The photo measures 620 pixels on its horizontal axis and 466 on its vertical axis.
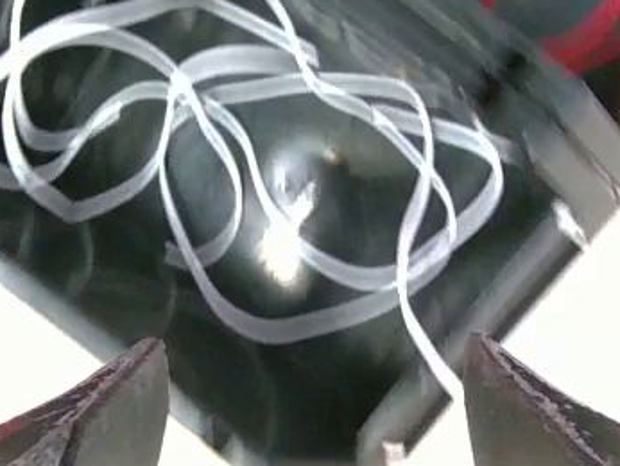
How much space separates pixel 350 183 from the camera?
0.246 meters

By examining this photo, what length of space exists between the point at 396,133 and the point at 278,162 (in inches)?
1.68

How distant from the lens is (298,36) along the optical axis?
241 millimetres

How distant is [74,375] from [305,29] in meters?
0.158

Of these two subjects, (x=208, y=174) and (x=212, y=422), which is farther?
(x=208, y=174)

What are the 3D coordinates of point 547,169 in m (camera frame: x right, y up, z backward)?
(0.059, 0.016, -0.173)

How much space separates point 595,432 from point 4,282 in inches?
6.01

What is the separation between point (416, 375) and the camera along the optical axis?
0.698 feet

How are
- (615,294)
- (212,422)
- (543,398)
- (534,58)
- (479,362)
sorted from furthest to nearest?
(615,294) > (212,422) > (534,58) > (479,362) > (543,398)

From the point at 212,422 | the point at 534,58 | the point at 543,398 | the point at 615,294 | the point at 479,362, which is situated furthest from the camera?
the point at 615,294

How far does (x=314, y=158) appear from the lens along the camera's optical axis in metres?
0.247

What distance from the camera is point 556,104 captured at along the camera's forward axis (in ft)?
0.534

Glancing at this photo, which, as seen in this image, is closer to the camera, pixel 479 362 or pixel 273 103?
pixel 479 362

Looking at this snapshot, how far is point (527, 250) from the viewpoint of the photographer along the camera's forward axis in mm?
202

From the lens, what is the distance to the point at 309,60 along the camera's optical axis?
0.793 ft

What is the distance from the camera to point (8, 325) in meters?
0.277

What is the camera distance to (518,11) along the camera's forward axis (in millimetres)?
230

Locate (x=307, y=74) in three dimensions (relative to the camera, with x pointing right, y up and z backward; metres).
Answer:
(-0.001, 0.054, -0.243)

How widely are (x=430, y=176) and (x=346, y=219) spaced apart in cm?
3.3

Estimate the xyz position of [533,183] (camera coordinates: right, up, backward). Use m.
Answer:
(0.063, 0.014, -0.195)

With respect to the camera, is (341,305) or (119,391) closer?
(119,391)

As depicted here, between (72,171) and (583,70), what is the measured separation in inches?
7.01

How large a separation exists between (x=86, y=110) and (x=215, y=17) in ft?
0.184
